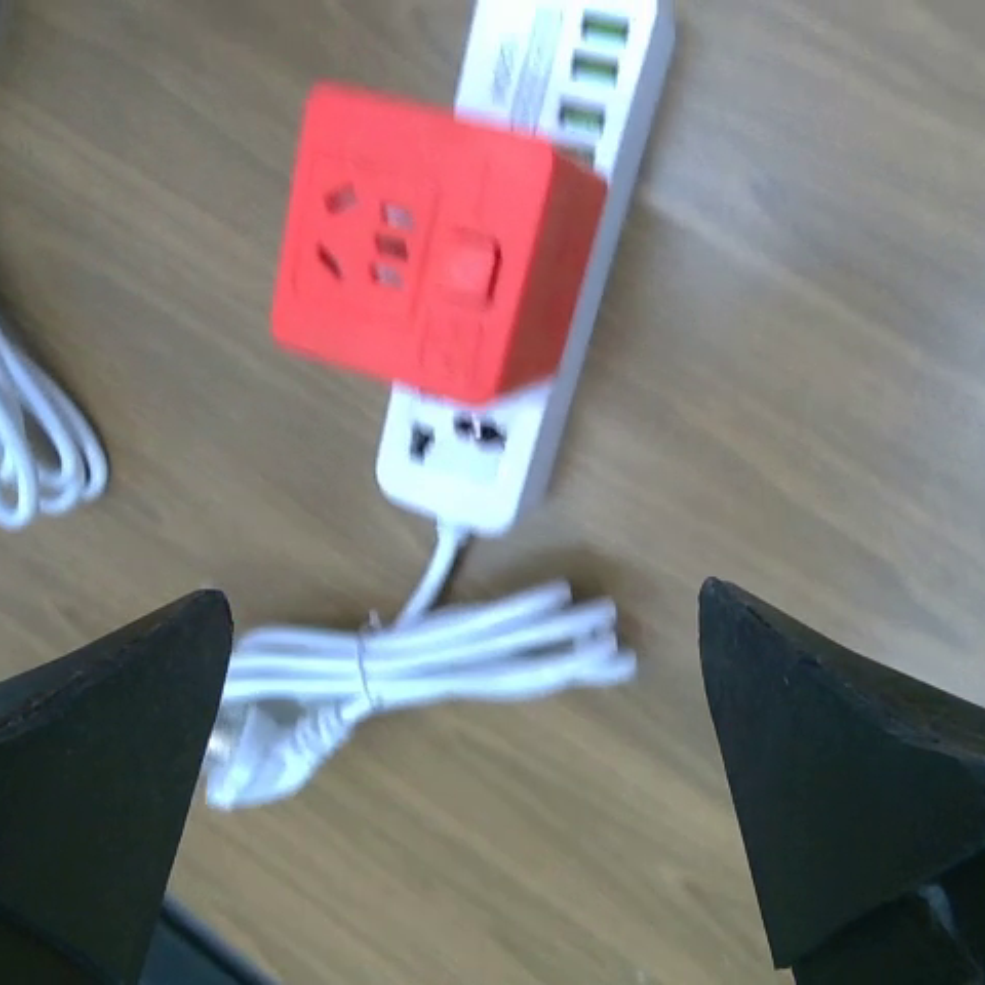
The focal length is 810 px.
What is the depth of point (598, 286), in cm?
24.7
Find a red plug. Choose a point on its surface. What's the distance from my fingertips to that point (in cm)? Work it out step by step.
Where the fingertips would meet: at (461, 603), depth ≈ 14.9 cm
Red plug: at (438, 230), depth ≈ 18.5 cm
Ahead = object depth - fingertip depth = 18.5 - 14.9 = 3.6 cm
Right of the fingertips ≈ -0.7 cm
Down from the fingertips ≈ -8.0 cm
Distance = sqrt(ahead^2 + right^2 + down^2) = sqrt(3.6^2 + (-0.7)^2 + (-8.0)^2) = 8.8 cm
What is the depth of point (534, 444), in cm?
24.5
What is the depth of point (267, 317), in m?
0.29
